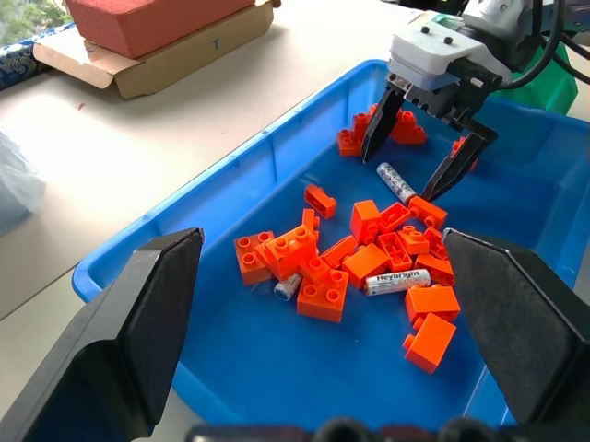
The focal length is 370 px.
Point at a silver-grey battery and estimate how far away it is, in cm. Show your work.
Location: (390, 283)
Opposite edges: (365, 287), (429, 276)
Span in the image = sqrt((429 - 365)^2 + (287 - 276)^2) = 65 px
Physical span ≈ 4.4 cm
Distance from the camera = focal length * physical span / span in the image = 370 * 4.4 / 65 = 25.0 cm
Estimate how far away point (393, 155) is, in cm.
34.3
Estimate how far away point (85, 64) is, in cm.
40.7
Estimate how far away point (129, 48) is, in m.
0.40
